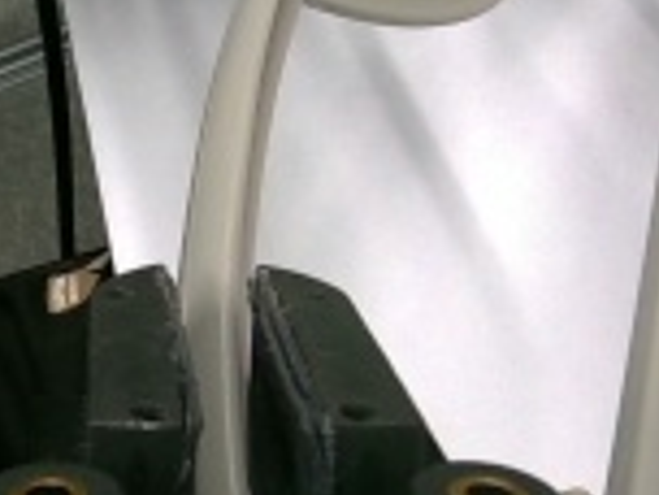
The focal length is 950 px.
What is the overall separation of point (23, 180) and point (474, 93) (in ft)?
3.546

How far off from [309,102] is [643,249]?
0.115 meters

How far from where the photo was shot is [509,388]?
25.0 cm

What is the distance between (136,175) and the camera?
0.316 m

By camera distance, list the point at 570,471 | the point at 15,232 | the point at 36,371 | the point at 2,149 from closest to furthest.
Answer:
the point at 570,471
the point at 36,371
the point at 15,232
the point at 2,149

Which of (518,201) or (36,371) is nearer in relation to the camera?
(518,201)

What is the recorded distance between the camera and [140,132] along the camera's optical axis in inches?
12.97

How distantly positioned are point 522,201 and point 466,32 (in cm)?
7.6

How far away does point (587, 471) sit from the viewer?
23.3cm

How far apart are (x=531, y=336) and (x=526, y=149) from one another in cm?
6.5

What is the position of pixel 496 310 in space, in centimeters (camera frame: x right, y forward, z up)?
(4.2, 26.4, -1.7)

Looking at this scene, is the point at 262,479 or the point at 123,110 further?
the point at 123,110

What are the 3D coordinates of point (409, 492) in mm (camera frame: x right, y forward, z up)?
(6, 74, -19)

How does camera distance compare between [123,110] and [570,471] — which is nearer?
[570,471]

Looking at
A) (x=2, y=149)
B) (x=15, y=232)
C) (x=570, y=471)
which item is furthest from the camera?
(x=2, y=149)

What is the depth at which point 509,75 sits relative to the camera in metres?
0.318

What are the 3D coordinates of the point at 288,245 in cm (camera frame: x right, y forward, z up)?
(-1.3, 28.8, 0.1)

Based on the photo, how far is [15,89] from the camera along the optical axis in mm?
1411

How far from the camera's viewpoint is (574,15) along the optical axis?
1.080ft

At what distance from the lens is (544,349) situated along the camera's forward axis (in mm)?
255

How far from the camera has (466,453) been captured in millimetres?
240

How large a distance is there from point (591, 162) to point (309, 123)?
0.086 metres
